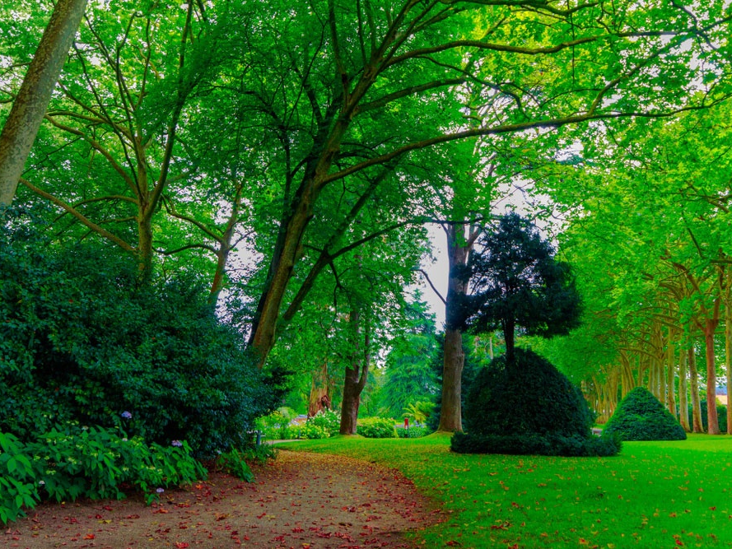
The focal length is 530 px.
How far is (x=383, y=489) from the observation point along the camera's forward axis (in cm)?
913

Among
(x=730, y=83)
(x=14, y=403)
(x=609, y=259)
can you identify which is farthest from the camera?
(x=609, y=259)

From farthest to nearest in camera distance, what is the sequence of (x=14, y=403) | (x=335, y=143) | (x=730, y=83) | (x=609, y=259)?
(x=609, y=259)
(x=335, y=143)
(x=730, y=83)
(x=14, y=403)

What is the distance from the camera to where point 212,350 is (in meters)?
8.64

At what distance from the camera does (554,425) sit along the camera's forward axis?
12.9 m

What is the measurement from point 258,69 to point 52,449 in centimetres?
917

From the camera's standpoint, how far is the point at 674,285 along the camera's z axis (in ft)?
87.4

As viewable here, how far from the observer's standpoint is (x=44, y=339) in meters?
6.43

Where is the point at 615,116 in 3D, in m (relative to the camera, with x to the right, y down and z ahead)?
(4.17, -2.65, 9.09)

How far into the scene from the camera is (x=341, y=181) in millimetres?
14563

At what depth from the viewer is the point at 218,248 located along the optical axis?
19640 mm

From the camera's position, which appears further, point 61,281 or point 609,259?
point 609,259

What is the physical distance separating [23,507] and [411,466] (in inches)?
309

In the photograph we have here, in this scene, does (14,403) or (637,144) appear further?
(637,144)

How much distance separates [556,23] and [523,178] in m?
7.39

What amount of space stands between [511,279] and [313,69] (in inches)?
283

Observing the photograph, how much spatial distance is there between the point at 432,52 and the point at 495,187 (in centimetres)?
700

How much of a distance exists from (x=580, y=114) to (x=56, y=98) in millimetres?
13542

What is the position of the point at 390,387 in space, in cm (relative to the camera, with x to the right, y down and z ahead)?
(234, 1078, 5114)

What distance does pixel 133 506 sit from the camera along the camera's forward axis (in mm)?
6074

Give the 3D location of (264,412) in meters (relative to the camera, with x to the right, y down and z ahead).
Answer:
(-2.08, 2.84, 10.90)

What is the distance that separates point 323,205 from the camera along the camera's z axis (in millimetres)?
13713
